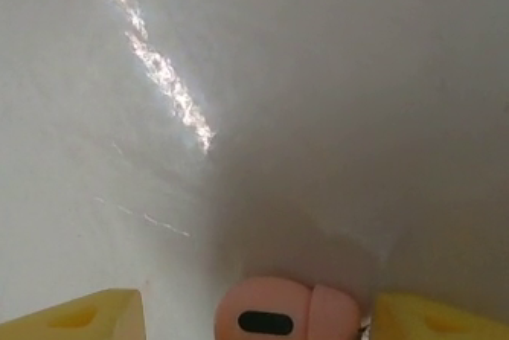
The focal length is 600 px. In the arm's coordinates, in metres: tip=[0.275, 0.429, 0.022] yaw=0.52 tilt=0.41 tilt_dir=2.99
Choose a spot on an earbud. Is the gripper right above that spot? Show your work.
Earbud: pixel (285, 333)
Spot straight below the gripper: (258, 317)
Offset right in the image ~ 0.005 m
Offset up in the image ~ 0.001 m
Image right, in the arm's axes = (cos(yaw), sin(yaw)) = (cos(0.52), sin(0.52)) = (0.868, 0.497)
Image up, in the arm's axes = (-sin(yaw), cos(yaw)) = (-0.497, 0.868)
Move = offset right * image right + offset up * image up = 0.005 * (0.868, 0.497) + 0.001 * (-0.497, 0.868) = (0.004, 0.003) m
Goal = tip + move = (0.275, 0.429) + (0.004, 0.003) = (0.279, 0.432) m
Distance to move = sqrt(0.004**2 + 0.003**2) = 0.005 m
Lined up (within 0.02 m)? 0.005 < 0.02, so yes
